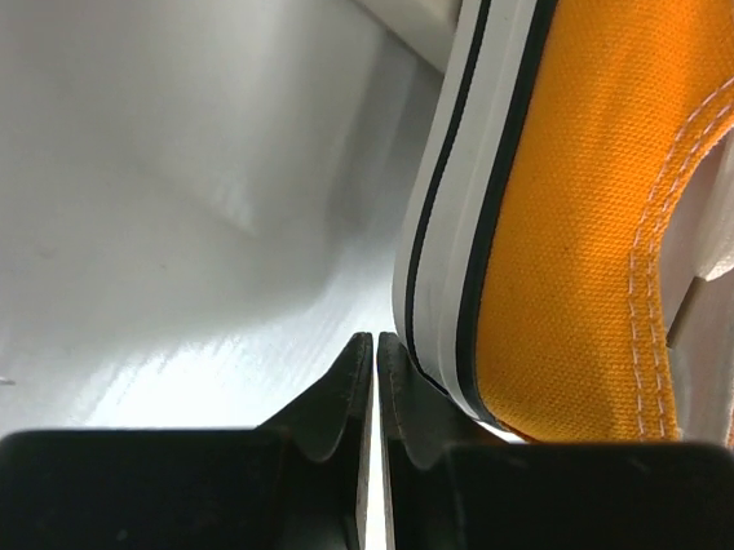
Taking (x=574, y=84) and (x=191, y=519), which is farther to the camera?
(x=574, y=84)

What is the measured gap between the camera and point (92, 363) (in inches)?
5.08

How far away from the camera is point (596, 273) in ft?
0.303

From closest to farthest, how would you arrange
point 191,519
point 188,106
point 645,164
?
point 191,519 < point 645,164 < point 188,106

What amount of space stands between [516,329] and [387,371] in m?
0.030

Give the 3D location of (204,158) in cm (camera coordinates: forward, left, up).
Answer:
(12.8, 4.1, 3.0)

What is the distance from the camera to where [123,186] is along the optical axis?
12.0 cm

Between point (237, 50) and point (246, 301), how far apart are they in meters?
0.067

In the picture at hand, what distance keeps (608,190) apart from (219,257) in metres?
0.097

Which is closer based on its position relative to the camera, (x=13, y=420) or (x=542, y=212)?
(x=542, y=212)

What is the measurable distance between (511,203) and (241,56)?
0.248 ft

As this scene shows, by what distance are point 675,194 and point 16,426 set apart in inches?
6.15

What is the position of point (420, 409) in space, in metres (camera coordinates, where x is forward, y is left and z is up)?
(0.088, -0.009, -0.024)

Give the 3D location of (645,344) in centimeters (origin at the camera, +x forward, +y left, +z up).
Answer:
(9.2, -5.1, -1.3)

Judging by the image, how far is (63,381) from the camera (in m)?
0.127

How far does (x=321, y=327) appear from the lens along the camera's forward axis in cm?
16.7

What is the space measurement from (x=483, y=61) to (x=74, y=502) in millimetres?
105

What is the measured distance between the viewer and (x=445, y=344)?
107 mm

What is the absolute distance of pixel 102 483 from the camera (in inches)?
1.27

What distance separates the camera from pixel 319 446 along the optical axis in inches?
2.73

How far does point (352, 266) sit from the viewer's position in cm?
16.5

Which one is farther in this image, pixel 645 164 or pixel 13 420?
pixel 13 420

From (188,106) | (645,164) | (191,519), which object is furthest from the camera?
(188,106)
